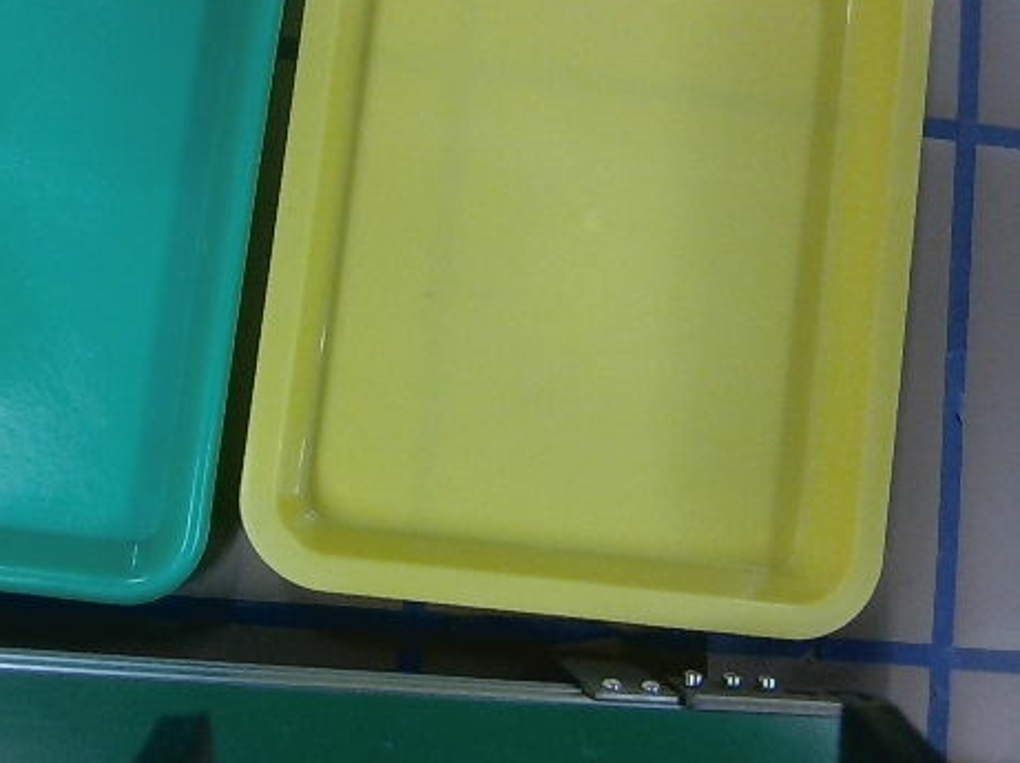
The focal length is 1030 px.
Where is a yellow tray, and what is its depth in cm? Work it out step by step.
Position in the image: (578, 372)
Edge pixels: (284, 187), (907, 250)
Size in the image = sqrt((907 - 284)**2 + (250 - 187)**2) = 626 px
Actual size ~ 26.0 cm
Distance = focal length * actual size / size in the image = 1030 * 26.0 / 626 = 42.8 cm
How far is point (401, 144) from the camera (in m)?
0.438
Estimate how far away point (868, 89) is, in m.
0.452
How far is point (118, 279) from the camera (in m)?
0.421
